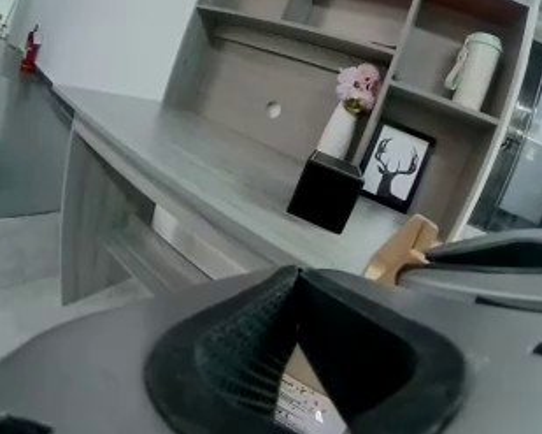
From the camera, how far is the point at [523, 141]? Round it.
2.20 metres

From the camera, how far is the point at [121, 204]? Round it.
0.81 metres

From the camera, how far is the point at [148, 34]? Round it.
0.98 metres

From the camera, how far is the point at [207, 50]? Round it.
0.75 metres

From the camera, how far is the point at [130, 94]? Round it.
1.11 metres

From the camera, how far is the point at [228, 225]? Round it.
0.33 metres

